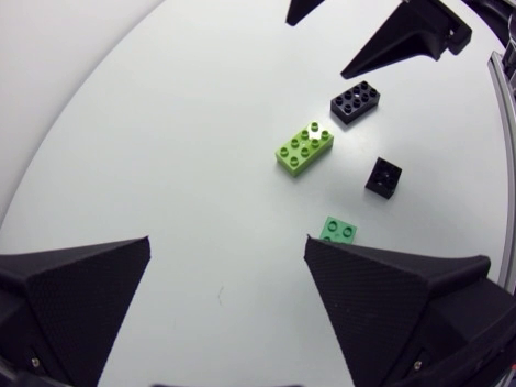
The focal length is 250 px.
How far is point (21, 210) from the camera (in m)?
0.415
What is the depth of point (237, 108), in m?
0.334
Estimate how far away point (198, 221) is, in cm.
28.1
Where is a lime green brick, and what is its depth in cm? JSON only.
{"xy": [306, 146], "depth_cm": 25.8}
